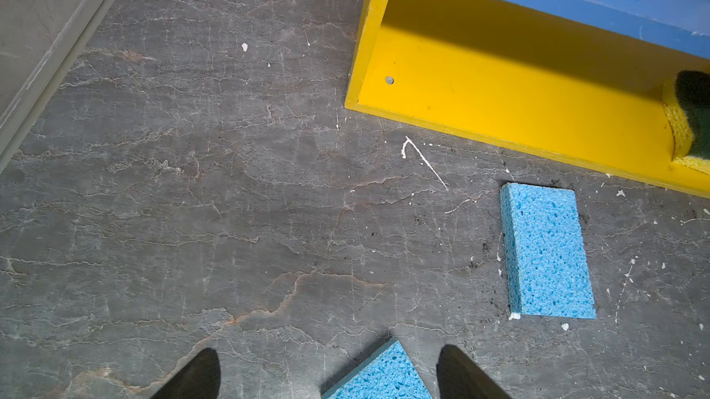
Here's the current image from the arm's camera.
Between the white scrap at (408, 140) and the yellow bottom board at (508, 76), the object the gripper's fingertips would have to travel farther to reach is the yellow bottom board.
Toward the white scrap, the blue sponge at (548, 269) must move in the image in this vertical direction: up.
The white scrap lies, in relation to the blue sponge, on the left side of it in the image.
